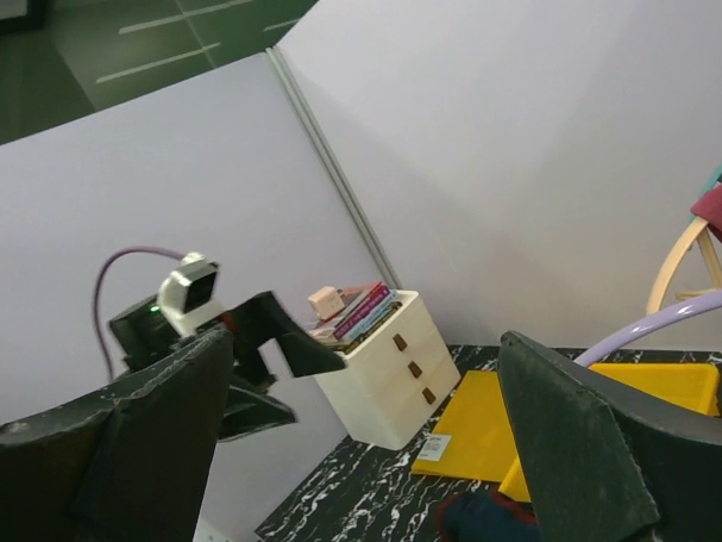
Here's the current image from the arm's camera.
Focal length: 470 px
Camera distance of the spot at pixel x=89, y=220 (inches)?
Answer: About 36.4 inches
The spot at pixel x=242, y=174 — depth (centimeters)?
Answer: About 112.3 centimeters
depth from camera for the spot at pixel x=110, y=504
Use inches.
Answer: About 3.1 inches
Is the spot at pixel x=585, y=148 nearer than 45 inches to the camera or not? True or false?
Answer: True
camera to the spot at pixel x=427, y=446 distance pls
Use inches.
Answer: About 37.7 inches
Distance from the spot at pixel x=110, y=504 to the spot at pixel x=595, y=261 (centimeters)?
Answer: About 96.8 centimeters
